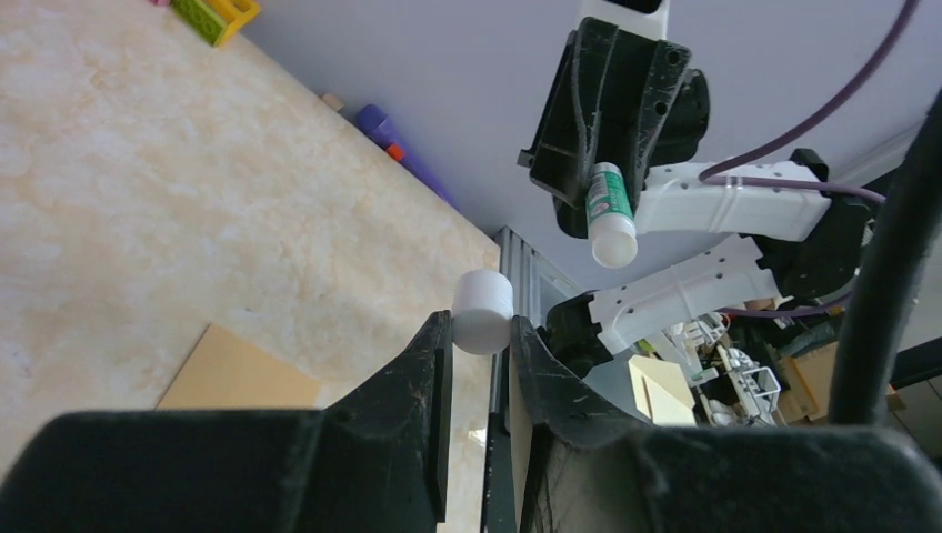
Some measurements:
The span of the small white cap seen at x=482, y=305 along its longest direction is 0.03 m.
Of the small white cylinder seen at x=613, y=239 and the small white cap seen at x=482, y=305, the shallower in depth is the small white cap.
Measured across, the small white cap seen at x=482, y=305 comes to 0.02 m.
